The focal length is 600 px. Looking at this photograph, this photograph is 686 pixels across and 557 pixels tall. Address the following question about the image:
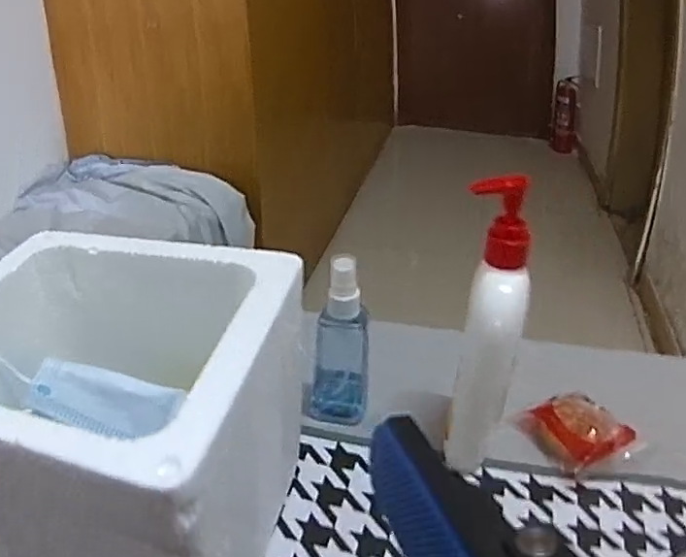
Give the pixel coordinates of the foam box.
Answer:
(141,476)

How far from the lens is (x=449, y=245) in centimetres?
237.0

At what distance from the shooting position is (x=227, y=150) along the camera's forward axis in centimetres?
146.3

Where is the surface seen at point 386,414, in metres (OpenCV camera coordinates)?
(0.036, 0.104, 0.451)

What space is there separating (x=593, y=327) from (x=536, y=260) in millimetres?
463

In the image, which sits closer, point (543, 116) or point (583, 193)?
point (583, 193)

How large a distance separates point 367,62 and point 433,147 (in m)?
0.836

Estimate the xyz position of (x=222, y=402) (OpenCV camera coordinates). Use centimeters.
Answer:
(-4.5, 4.8, 22.3)

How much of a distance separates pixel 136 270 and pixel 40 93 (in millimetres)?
1349

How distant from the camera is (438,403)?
0.463 metres

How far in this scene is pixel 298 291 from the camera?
0.322 metres

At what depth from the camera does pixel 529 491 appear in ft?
1.259

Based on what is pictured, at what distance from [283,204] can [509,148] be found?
2226 millimetres

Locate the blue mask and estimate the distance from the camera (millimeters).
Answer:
[103,395], 322 millimeters

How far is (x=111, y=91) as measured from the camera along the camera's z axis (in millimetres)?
1444

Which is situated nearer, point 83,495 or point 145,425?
point 83,495

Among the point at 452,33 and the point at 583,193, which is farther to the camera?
the point at 452,33

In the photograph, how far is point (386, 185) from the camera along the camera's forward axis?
289.7 cm

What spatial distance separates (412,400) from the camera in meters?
0.465
